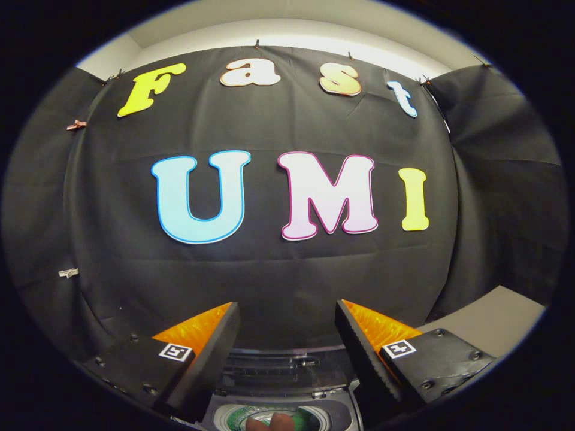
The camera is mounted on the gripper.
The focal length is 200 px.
camera depth of the point at (157, 292) (centimeters):
51.6
farther from camera (the point at (412, 155) vs the point at (275, 334)):
point at (412, 155)
estimated 3D distance, the point at (412, 155) to the point at (157, 292) (centimeters):
118.6
camera-to-point at (193, 260) distance (centimeters):
54.8
the point at (157, 142) depth (centimeters):
51.9
